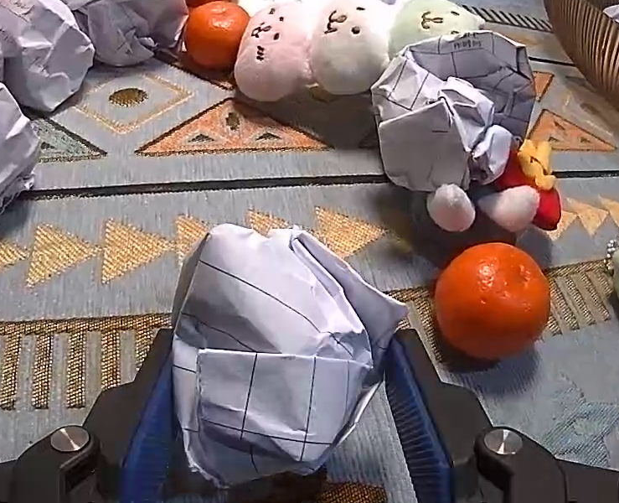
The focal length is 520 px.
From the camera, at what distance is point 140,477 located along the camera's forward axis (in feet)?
0.250

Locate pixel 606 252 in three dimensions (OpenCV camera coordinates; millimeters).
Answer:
(142, 3, 218)

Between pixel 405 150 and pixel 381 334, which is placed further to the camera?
pixel 405 150

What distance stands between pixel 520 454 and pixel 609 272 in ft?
0.558

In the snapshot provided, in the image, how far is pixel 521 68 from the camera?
0.162 m

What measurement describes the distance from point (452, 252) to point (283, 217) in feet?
0.224

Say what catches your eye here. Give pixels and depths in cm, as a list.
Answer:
- crumpled paper ball (277, 354): 10.2 cm
- orange (490, 299): 15.0 cm

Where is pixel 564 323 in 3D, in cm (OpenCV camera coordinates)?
(10.1, 3.0, 18.5)

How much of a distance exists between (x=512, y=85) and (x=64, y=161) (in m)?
0.177

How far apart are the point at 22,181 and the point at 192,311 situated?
10.6 cm

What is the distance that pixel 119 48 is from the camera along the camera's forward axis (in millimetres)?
228

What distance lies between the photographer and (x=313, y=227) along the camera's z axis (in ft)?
0.638

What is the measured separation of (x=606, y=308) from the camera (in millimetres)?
195

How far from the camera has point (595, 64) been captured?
11.33 inches

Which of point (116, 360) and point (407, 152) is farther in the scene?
point (407, 152)

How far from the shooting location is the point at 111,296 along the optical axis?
15.8cm

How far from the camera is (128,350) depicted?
14.7 cm

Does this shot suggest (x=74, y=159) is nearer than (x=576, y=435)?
No
